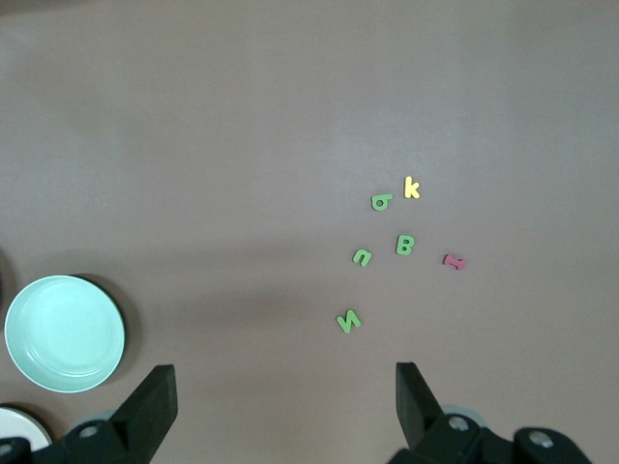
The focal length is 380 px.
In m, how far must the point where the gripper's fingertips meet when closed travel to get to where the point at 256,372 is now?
0.508

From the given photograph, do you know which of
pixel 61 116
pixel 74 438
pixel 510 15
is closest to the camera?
pixel 74 438

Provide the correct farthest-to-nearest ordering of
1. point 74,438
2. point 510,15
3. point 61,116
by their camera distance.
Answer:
point 61,116, point 510,15, point 74,438

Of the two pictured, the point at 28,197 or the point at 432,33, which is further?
the point at 28,197

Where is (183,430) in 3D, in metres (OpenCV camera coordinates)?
(-0.224, 0.345, 0.649)

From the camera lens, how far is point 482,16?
0.566m

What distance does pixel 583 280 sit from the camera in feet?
1.970

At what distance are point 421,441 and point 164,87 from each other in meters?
0.627

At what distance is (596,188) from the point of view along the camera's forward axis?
1.920 feet

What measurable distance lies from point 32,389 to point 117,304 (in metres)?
0.220

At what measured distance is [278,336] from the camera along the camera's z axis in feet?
2.052

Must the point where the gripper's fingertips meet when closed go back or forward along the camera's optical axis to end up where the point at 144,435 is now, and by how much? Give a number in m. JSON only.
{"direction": "back", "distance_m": 0.044}

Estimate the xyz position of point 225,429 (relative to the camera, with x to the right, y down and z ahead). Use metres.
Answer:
(-0.149, 0.341, 0.646)

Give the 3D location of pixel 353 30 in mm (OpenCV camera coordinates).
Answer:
(65, -314, 574)

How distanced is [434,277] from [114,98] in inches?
23.32

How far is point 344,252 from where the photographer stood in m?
0.608

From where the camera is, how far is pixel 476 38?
0.570m

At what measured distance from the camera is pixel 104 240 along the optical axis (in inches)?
24.36

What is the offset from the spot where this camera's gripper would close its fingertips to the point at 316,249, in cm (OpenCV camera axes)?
(1.9, -3.3, 44.5)

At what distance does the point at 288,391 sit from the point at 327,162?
0.388 meters

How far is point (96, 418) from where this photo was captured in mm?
650

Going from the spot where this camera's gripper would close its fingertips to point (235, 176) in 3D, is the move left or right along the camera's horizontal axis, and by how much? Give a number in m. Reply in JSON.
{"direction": "left", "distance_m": 0.111}

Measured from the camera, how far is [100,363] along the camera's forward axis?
24.71 inches

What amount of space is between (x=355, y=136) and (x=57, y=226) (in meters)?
0.514

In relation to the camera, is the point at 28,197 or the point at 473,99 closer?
the point at 473,99

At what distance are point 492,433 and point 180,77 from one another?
0.627m
